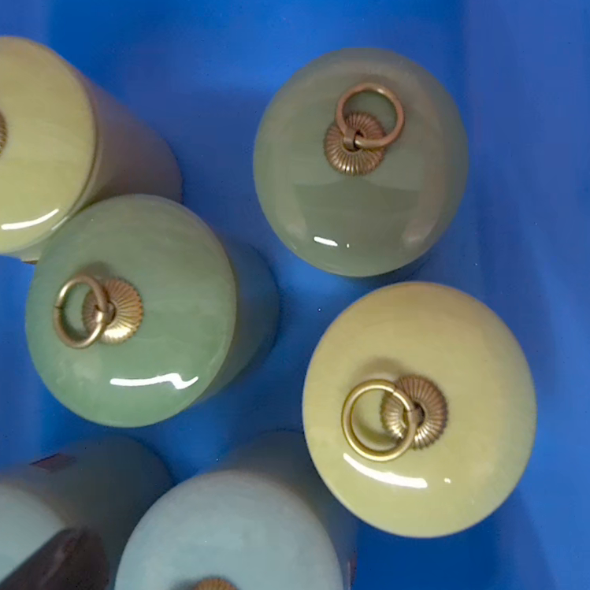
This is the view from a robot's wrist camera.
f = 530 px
### To push the tea canister at [17, 142] aside, should the gripper travel along the left or right part of the frame?
Options: left | right
left

### Which side of the tea canister at [17, 142] would I tap, left or right as seen in the image, to move it farther from the lid at [421, 349]?
Options: right | left
right

### In a top-to-bottom list of what's in the photo, would the tea canister at [17, 142] be placed after the lid at [421, 349]?
Options: no | yes
no

